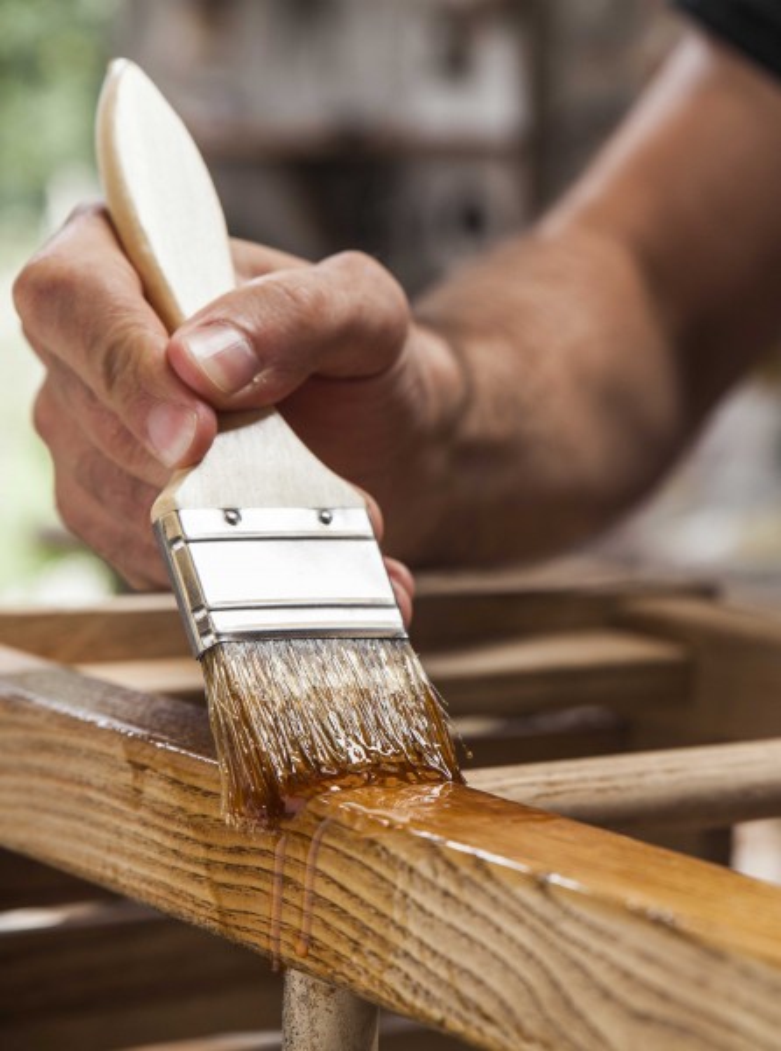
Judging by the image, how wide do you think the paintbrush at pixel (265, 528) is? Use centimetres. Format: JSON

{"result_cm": 4.5}

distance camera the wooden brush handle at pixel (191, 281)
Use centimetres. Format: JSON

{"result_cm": 58.0}

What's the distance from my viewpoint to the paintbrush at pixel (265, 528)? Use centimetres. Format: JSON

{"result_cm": 51.9}

